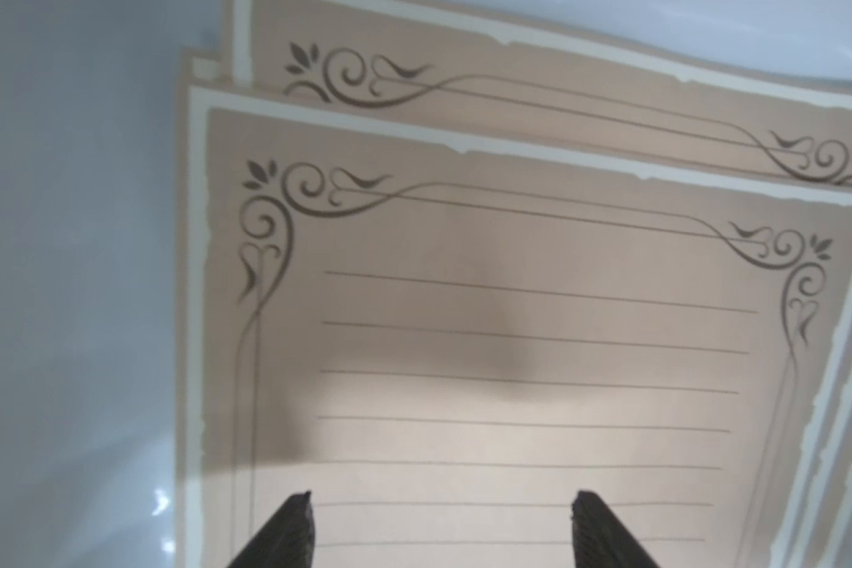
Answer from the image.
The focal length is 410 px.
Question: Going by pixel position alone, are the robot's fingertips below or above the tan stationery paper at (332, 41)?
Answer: In the photo, the robot's fingertips are below the tan stationery paper at (332, 41).

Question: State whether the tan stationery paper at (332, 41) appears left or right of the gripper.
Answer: Going by the photo, left.

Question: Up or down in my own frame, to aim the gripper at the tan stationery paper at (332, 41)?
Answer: Move up.

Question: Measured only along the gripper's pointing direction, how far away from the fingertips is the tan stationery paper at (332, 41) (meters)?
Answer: Something like 0.04 meters.

